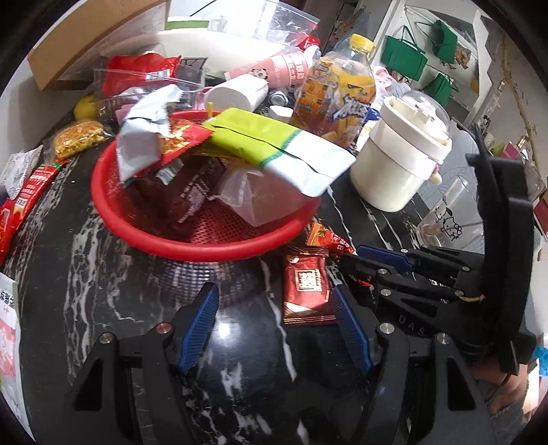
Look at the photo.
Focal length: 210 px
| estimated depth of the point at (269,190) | 130 mm |
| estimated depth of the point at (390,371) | 50 mm |
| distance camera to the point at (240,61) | 353 mm |
